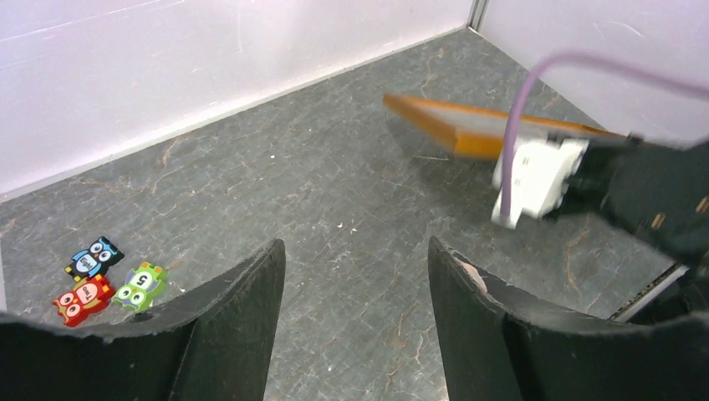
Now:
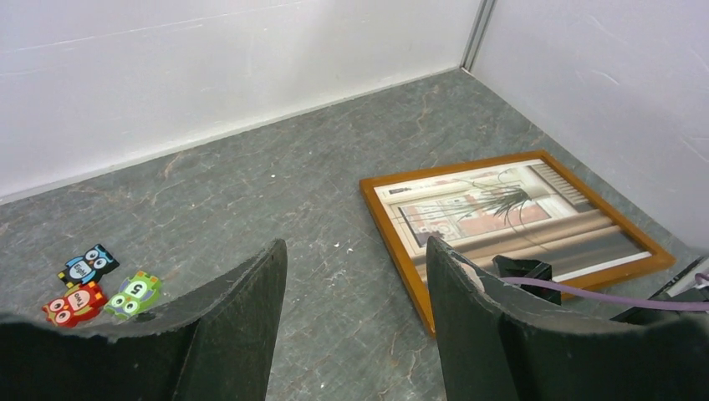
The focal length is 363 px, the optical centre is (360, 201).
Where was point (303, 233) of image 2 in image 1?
[306, 215]
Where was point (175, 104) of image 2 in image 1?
[167, 87]
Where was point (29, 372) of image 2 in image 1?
on the gripper
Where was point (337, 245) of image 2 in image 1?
[340, 225]
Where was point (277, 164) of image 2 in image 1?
[277, 144]
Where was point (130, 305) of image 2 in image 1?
[136, 296]
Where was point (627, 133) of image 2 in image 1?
[650, 89]
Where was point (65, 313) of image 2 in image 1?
[75, 307]
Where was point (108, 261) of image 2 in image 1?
[112, 253]
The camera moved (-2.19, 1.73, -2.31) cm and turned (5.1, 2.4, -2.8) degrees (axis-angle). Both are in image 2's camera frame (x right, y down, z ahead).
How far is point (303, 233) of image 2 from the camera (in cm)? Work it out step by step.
Same point in image 1: (306, 215)
Lens distortion: small
Corrected for the turn = (306, 215) rotated by (-5.1, -2.4, 2.8) degrees = (288, 245)
Parallax in x = 288 - 303 = -15 px
Pixels from centre = 288 - 360 = -72 px
Depth = (focal length · move right - pixels from centre · move ahead) / parallax = (363 · (-2.19) - (-72) · (-2.31)) / (-15) = (-794.97 - 166.32) / (-15) = -961.29 / (-15) = 64.1 cm
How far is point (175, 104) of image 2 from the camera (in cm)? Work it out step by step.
Same point in image 1: (167, 87)
Lens distortion: small
Corrected for the turn = (167, 87) rotated by (-5.1, -2.4, 2.8) degrees = (157, 110)
Parallax in x = 157 - 175 = -18 px
Pixels from centre = 157 - 360 = -203 px
Depth = (focal length · move right - pixels from centre · move ahead) / parallax = (363 · (-2.19) - (-203) · (-2.31)) / (-18) = (-794.97 - 468.93) / (-18) = -1263.9 / (-18) = 70.2 cm
